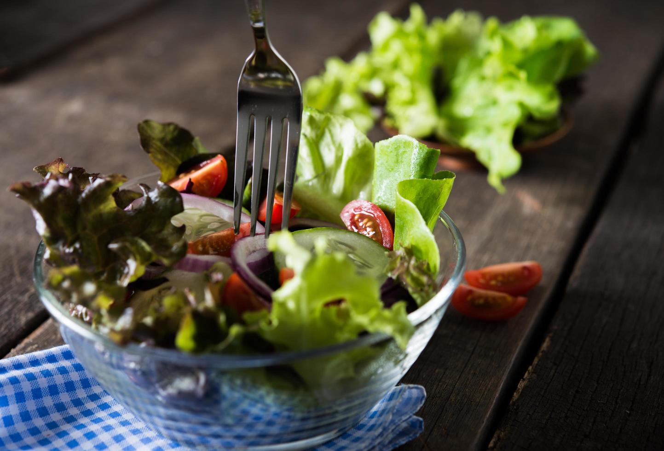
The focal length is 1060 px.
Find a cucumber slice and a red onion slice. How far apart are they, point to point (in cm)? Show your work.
Cucumber slice: at (344, 244), depth ≈ 43.9 cm
Red onion slice: at (216, 208), depth ≈ 47.0 cm
Difference in the image plane ≈ 5.9 cm
Depth difference = 47.0 - 43.9 = 3.1 cm
Distance = sqrt(difference in the image plane^2 + depth difference^2) = sqrt(5.9^2 + 3.1^2) = 6.7 cm
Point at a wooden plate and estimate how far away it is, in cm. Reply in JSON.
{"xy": [468, 156], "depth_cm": 67.6}
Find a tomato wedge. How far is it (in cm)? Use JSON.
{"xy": [506, 277], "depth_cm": 53.8}
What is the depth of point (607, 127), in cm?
73.7
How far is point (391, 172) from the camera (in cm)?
46.9
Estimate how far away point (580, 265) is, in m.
0.568
